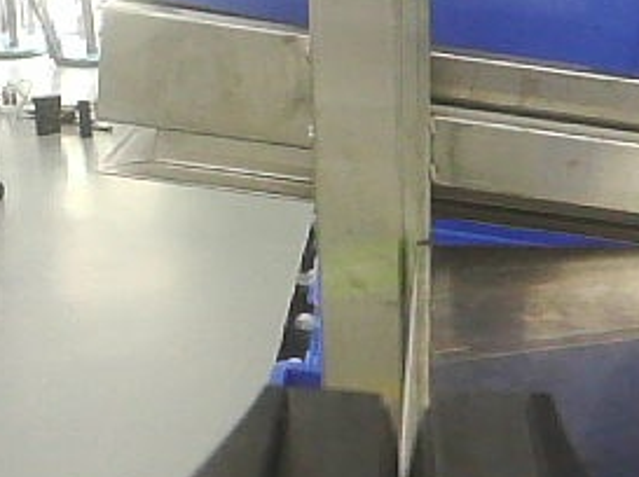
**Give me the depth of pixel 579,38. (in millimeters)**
710 millimeters

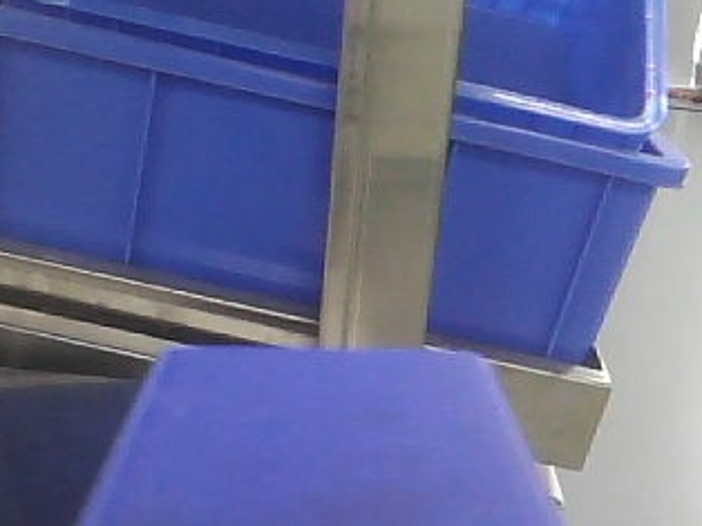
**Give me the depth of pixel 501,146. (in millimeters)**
664 millimeters

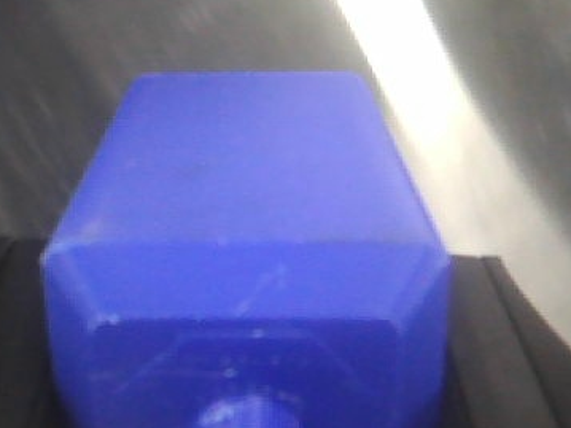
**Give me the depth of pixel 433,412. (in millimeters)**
88 millimeters

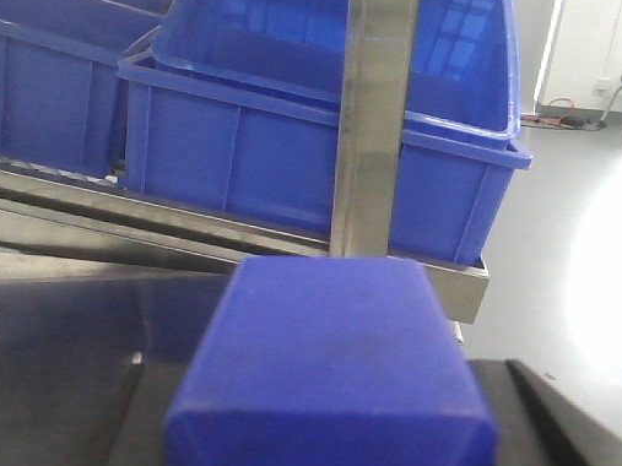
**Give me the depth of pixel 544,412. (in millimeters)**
97 millimeters

